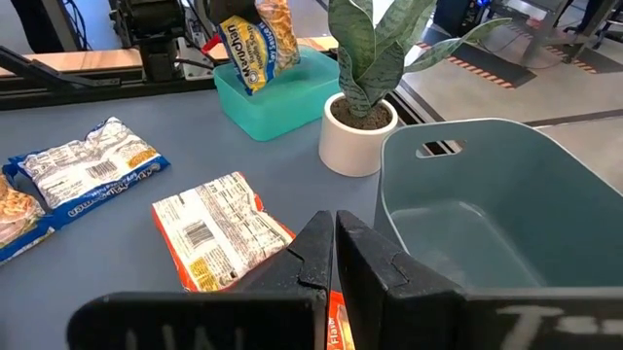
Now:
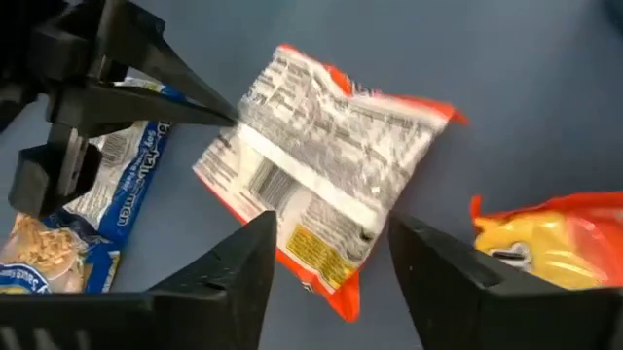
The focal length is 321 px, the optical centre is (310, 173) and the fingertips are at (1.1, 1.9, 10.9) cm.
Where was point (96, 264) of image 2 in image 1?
[37, 229]
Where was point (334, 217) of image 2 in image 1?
[222, 260]
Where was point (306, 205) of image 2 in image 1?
[211, 249]
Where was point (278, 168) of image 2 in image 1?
[206, 226]
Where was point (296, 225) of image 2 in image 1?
[200, 256]
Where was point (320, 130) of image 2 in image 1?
[237, 218]
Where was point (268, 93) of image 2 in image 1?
[219, 189]
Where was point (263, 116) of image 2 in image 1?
[211, 198]
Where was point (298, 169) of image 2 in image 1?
[216, 231]
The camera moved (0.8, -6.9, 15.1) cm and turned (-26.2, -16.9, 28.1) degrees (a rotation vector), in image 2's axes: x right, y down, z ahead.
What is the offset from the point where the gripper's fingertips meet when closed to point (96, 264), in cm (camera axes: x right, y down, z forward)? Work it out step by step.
Match in image 1: (37, 229)
Lens distortion: small
With the camera's turn undone = (37, 229) rotated by (26.2, 16.9, -28.1) degrees = (189, 167)
Shift in y = 167 - 264 = -97 px
Pixels from centre = 167 - 173 = -6 px
Depth = (focal length · move down - pixels from centre · move ahead) / shift = (321 · (-6.9) - (-6) · 15.1) / (-97) = (-2214.9 - (-90.6)) / (-97) = -2124.3 / (-97) = 21.9 cm
Right of the camera ≈ -14.8 cm
Down from the camera ≈ 6.3 cm
From the fingertips = (right, down, depth) - fingertips = (-14.8, 6.3, 21.9) - (1.1, 1.9, 10.9) = (-15.9, 4.4, 11.0) cm
Would the fingertips close on that exact spot? no
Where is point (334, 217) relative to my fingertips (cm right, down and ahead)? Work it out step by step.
Match in image 1: (222, 260)
Lens distortion: small
With the camera's turn undone = (222, 260) rotated by (26.2, 16.9, -28.1) degrees = (331, 122)
Shift in y = 122 - 217 = -95 px
Pixels from centre = 122 - 173 = -51 px
Depth = (focal length · move down - pixels from centre · move ahead) / shift = (321 · (-6.9) - (-51) · 15.1) / (-95) = (-2214.9 - (-770.1)) / (-95) = -1444.8 / (-95) = 15.2 cm
Right of the camera = (x - centre x) · depth / focal length = (334 - 310) · 15.2 / 321 = 1.1 cm
Down from the camera = (y - centre y) · depth / focal length = (217 - 173) · 15.2 / 321 = 2.1 cm
From the fingertips = (right, down, depth) - fingertips = (1.1, 2.1, 15.2) - (1.1, 1.9, 10.9) = (0.0, 0.2, 4.3) cm
Would the fingertips close on that exact spot? no
